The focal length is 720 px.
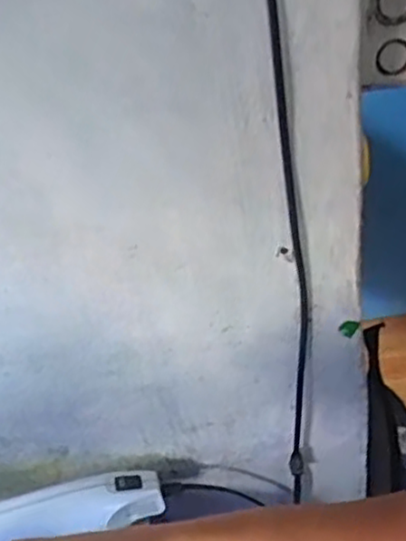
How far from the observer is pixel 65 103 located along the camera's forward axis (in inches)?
15.87

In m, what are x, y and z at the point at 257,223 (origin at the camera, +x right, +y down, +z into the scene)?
(0.035, -0.028, 0.460)

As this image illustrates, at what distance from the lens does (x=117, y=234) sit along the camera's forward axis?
0.46 metres

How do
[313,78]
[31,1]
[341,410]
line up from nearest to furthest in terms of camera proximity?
1. [31,1]
2. [313,78]
3. [341,410]

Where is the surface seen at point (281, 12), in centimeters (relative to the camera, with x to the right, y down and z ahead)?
(4.0, -12.6, 38.1)

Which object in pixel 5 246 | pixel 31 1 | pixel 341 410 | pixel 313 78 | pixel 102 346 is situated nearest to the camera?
pixel 31 1

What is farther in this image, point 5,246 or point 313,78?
point 5,246

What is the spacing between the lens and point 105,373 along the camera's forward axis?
539mm

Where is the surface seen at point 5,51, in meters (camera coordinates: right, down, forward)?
(-0.093, -0.103, 0.384)

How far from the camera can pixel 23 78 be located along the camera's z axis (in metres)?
0.39

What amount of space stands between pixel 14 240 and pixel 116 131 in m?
0.10

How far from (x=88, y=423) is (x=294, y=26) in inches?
13.08

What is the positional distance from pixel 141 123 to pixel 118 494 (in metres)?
0.30

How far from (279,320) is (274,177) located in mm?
117

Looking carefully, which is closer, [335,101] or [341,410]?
[335,101]

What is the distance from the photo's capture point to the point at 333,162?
0.44 metres

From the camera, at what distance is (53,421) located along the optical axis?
56.6 cm

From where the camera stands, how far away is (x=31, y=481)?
0.60 metres

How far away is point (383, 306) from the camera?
188.3 centimetres

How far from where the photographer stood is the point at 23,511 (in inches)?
22.31

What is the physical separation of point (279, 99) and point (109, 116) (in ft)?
0.30

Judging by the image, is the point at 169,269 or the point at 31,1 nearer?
the point at 31,1

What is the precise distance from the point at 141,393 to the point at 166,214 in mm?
164
